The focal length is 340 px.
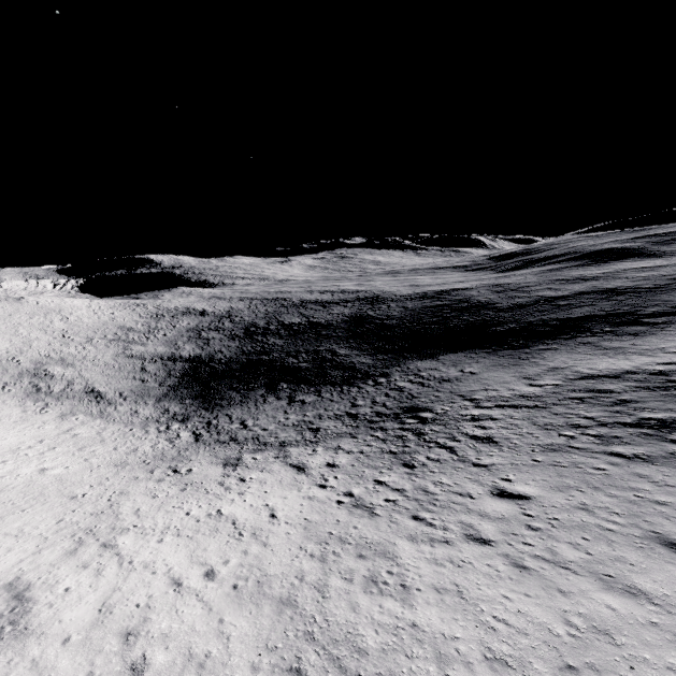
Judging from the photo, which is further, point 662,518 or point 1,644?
point 662,518

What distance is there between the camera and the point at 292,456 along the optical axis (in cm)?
2340

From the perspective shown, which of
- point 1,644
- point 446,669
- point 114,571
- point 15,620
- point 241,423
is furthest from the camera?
point 241,423

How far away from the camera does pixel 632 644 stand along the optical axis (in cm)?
689

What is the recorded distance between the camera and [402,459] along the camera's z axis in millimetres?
19068

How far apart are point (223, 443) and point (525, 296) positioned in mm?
52298

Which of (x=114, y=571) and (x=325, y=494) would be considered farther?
(x=325, y=494)

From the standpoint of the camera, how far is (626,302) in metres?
41.7

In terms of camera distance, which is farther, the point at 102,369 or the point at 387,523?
the point at 102,369

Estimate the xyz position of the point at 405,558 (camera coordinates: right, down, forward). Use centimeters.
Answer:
(212, 691, 1075)

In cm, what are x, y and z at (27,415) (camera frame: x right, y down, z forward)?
(-3488, 874, 3891)

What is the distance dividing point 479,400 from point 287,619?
2106 centimetres

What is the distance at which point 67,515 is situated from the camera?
18.0 metres

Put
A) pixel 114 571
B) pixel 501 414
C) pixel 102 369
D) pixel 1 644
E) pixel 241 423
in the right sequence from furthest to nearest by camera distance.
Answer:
pixel 102 369, pixel 241 423, pixel 501 414, pixel 114 571, pixel 1 644

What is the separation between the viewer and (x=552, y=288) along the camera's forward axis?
58.8m

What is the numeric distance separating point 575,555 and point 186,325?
76421 mm

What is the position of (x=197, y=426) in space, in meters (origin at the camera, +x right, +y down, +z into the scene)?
(-14.87, 9.36, 36.47)

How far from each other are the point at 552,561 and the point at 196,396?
44.2 metres

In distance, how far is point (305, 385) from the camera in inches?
1655

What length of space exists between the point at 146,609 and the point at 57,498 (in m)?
15.8

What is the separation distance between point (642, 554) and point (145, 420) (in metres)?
43.2

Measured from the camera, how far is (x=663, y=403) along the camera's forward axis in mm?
18316

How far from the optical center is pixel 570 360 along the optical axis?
29.3 metres
